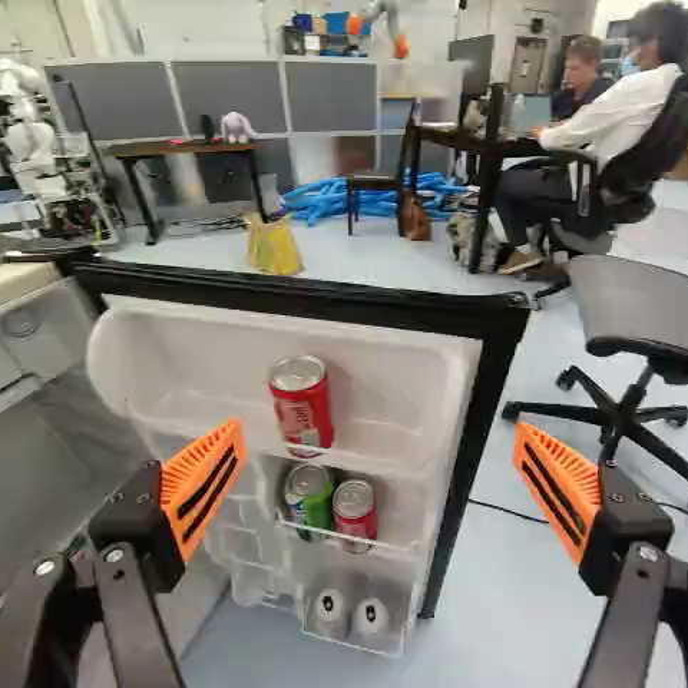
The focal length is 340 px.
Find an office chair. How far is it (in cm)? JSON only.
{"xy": [681, 323], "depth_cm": 75.5}
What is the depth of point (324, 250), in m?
2.616
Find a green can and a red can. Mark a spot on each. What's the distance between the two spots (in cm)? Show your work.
Green can: at (310, 499), depth ≈ 44.0 cm
Red can: at (301, 403), depth ≈ 33.1 cm
Difference across the image ≈ 13.9 cm
Depth difference = 44.0 - 33.1 = 10.9 cm
Total distance = √(difference across the image² + depth difference²) = √(13.9² + 10.9²) = 17.7 cm
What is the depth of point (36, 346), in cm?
43.0
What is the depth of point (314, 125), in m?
3.060
